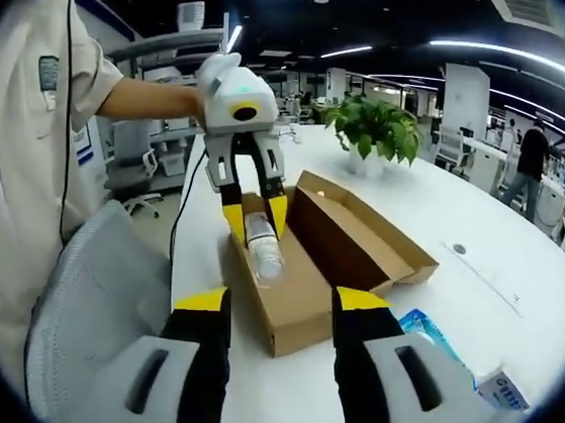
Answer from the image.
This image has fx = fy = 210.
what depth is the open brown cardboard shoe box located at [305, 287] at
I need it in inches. About 12.9 in from the camera.
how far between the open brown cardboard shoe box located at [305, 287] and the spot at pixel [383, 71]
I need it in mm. Somewhere around 6786 mm.
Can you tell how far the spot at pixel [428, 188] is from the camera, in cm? It's roughly 66.7 cm from the lens.
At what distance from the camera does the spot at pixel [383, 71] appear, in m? Around 4.748 m.
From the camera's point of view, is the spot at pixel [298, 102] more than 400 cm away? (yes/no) Yes.
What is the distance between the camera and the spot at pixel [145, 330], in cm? 23.8 cm.
